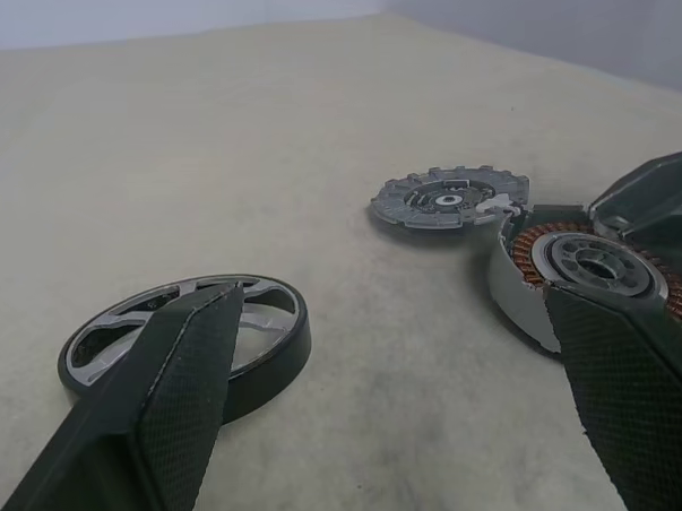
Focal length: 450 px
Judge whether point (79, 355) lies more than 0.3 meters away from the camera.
no
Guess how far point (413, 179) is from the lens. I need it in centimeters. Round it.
27
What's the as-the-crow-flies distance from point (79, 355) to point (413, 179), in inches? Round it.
8
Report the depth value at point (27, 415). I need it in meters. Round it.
0.14
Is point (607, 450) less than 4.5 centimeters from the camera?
no
